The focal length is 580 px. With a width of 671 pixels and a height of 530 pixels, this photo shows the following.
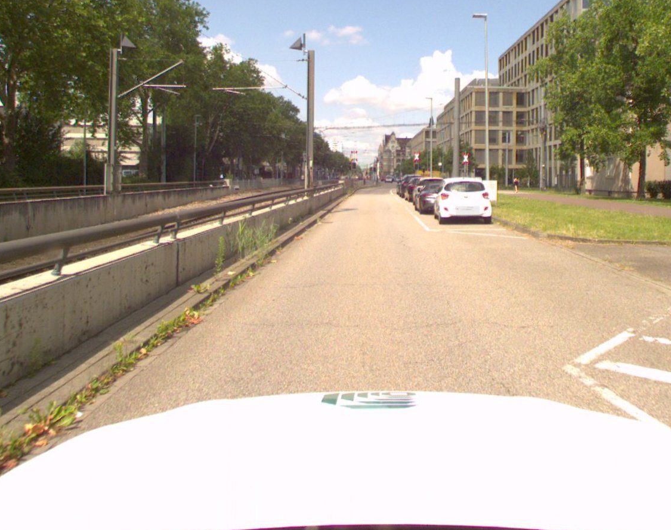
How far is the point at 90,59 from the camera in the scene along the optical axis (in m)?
29.3

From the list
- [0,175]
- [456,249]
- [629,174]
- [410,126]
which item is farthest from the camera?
[410,126]

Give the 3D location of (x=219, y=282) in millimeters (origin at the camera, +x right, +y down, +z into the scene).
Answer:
(-1574, 212, 8199)

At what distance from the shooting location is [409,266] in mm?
9979

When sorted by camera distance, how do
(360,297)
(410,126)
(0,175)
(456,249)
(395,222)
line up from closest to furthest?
(360,297) → (456,249) → (395,222) → (0,175) → (410,126)

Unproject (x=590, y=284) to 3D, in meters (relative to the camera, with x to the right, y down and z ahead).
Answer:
(3.57, 0.26, 8.07)

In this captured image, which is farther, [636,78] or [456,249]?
[636,78]

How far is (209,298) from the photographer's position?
7.41 metres

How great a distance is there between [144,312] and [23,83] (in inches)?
1613

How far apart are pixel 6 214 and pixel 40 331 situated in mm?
14788

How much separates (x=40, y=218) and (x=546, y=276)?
16.5 meters

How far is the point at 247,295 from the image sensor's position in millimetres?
7805

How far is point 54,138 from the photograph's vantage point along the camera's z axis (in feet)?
122

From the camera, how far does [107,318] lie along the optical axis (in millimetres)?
5819

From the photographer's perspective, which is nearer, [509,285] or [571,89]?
[509,285]

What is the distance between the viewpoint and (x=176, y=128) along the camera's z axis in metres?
62.7

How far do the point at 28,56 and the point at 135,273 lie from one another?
32119 mm

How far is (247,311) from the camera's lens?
699 cm

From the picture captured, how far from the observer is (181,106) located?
6746 centimetres

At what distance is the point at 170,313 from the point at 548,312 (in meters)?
4.15

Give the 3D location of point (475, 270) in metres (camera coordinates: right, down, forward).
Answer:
(2.29, 0.07, 9.42)

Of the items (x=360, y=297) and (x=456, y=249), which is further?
(x=456, y=249)

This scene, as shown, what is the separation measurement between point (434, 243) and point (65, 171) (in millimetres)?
34650
